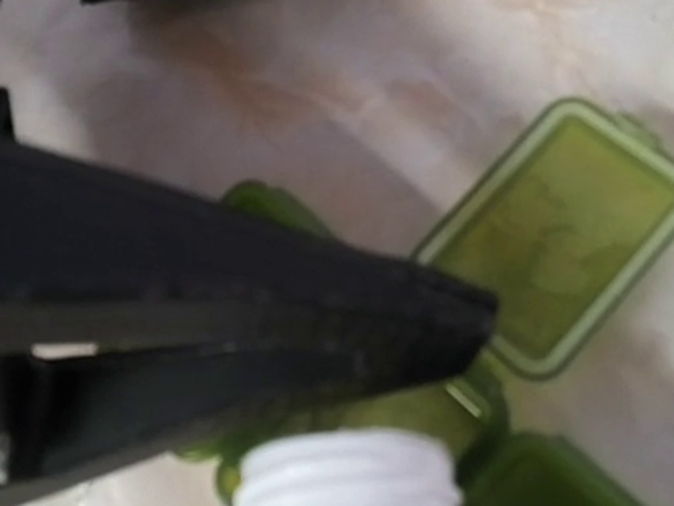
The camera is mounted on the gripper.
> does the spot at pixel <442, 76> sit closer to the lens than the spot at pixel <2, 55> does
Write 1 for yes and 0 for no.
1
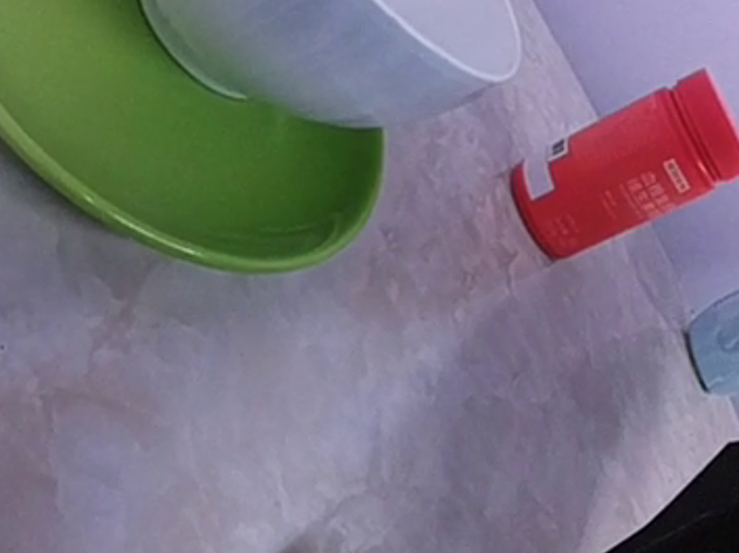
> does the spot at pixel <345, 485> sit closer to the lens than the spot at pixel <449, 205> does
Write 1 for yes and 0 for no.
1
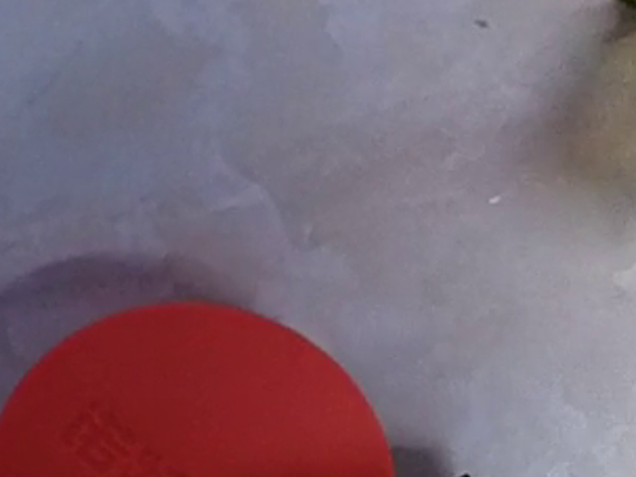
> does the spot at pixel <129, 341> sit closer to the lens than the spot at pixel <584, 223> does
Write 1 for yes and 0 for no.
1
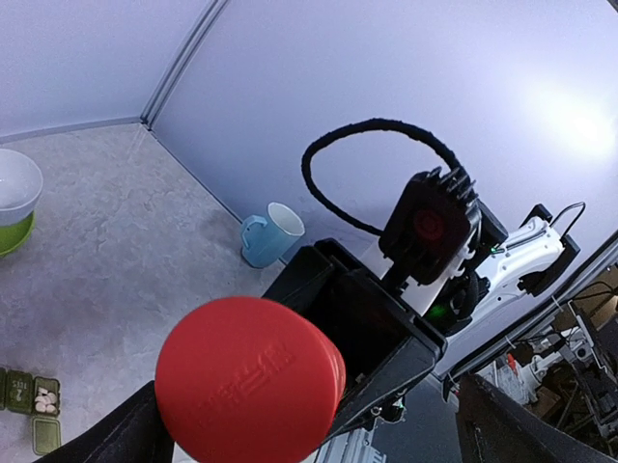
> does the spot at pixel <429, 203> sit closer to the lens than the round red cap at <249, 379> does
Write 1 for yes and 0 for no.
0
